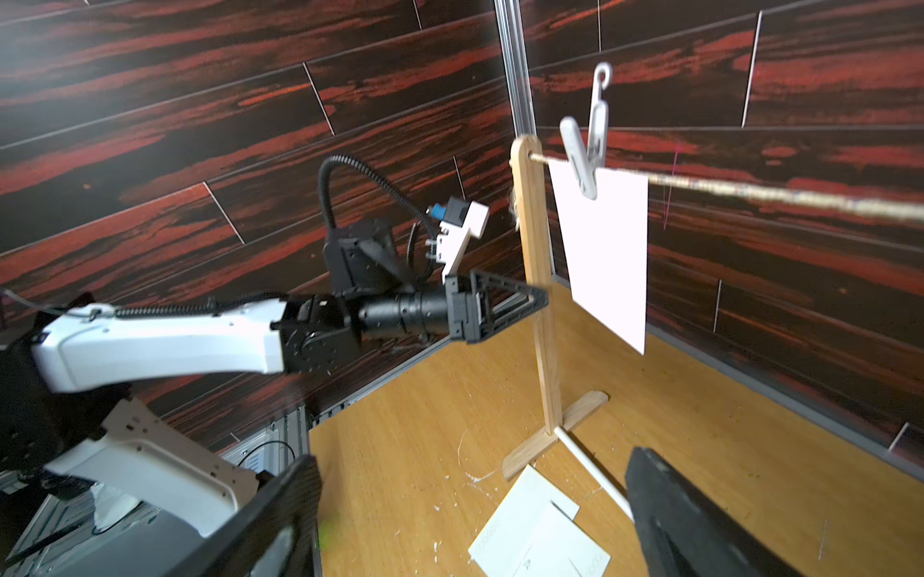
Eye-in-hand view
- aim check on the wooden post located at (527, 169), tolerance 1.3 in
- No
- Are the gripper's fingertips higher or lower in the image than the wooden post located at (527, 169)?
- The gripper's fingertips are lower in the image.
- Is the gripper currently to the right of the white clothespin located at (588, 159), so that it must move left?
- No
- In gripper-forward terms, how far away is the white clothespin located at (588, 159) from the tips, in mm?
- Roughly 196 mm ahead of the tips.
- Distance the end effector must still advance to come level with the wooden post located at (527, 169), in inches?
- Around 10.9 in to go.
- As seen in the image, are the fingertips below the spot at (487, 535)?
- No.
